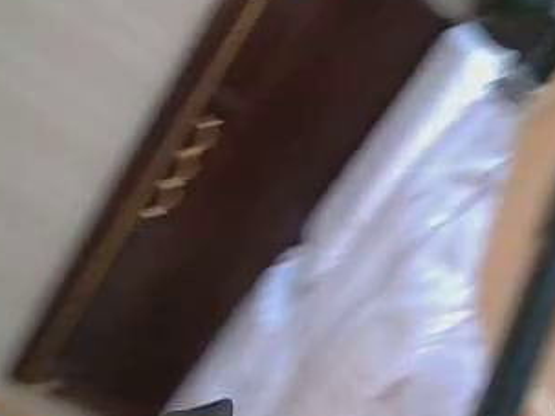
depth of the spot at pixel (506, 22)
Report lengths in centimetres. approximately 48.5cm
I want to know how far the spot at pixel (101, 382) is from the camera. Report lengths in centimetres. approximately 245.2cm
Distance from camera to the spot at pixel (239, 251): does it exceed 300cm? no
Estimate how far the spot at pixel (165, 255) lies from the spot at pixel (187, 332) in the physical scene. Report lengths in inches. approximately 10.9in
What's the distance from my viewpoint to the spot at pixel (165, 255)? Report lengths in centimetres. approximately 223.0cm
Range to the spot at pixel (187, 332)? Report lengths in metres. approximately 2.330m
